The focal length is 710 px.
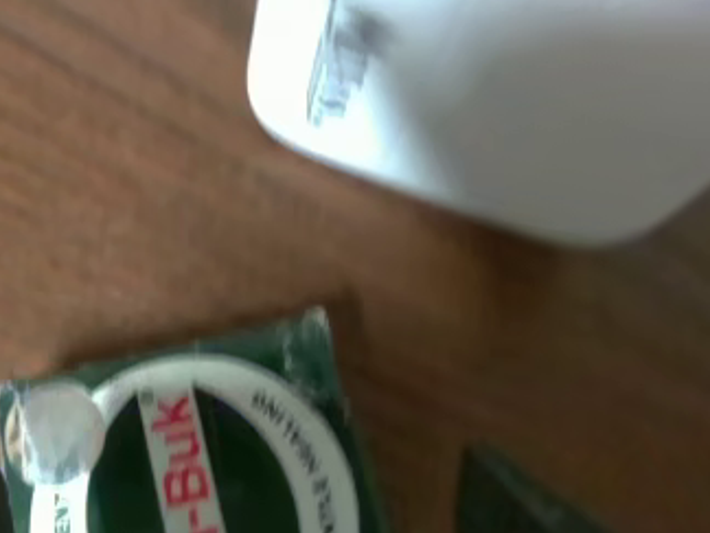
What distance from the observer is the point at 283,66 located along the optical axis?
0.459ft

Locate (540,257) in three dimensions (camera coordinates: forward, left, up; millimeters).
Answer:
(172, -41, 2)

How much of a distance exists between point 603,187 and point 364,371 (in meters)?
0.059

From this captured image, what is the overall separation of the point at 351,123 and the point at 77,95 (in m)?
0.067

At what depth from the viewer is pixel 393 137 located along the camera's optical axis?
149 mm

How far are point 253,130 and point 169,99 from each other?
2.1 centimetres

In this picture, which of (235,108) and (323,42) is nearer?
(323,42)

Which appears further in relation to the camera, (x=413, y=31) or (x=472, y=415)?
(x=472, y=415)

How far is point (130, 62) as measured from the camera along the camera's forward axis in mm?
166

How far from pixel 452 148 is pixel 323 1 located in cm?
4.1

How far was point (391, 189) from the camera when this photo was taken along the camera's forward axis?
0.170 m

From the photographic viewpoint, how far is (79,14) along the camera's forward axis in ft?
0.549

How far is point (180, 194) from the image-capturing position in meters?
0.159

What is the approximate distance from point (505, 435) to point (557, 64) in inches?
3.00

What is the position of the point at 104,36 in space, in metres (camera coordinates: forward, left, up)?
(0.167, 0.062, 0.057)

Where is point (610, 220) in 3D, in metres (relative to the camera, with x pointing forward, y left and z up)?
(0.156, -0.050, 0.009)

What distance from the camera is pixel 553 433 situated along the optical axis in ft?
0.527

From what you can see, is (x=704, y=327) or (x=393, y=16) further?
(x=704, y=327)

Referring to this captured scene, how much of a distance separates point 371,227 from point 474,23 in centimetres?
5.7

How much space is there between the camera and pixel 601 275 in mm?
174

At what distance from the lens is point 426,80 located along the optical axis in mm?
134
